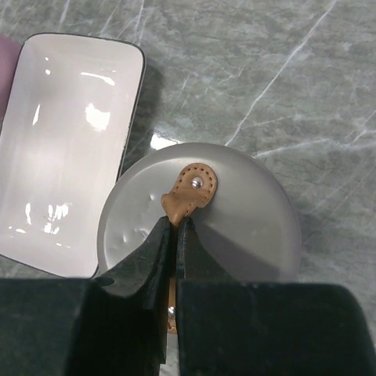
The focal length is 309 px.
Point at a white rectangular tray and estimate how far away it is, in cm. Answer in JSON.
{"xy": [63, 149], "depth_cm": 34.1}
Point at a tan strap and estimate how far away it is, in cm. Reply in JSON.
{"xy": [189, 195], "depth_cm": 14.2}
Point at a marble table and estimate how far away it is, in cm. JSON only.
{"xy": [338, 94], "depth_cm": 28.9}
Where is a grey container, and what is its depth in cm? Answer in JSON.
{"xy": [243, 226], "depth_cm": 14.4}
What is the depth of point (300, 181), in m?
0.294
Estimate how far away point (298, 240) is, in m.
0.145
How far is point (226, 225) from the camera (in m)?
0.145
